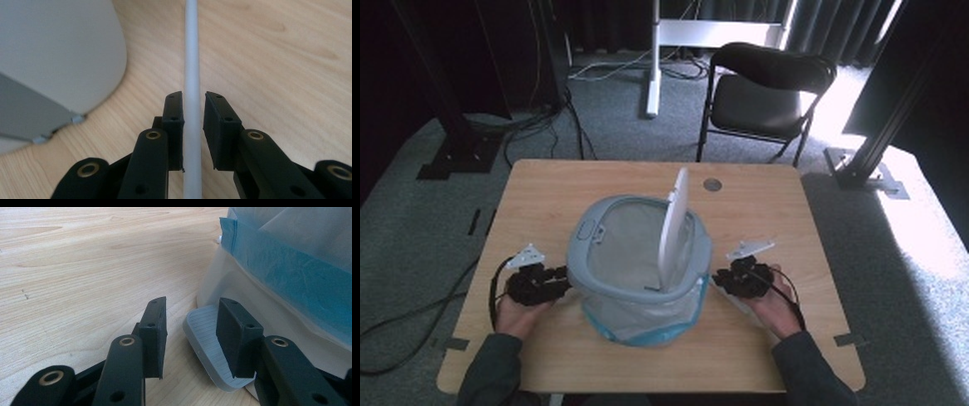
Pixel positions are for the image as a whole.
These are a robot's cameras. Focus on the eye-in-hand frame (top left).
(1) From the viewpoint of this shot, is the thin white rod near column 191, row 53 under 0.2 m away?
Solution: Yes.
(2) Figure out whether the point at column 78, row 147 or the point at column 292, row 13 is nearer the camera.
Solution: point at column 78, row 147
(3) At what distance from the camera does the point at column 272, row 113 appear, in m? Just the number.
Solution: 0.142
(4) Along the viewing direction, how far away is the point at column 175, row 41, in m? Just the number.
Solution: 0.174
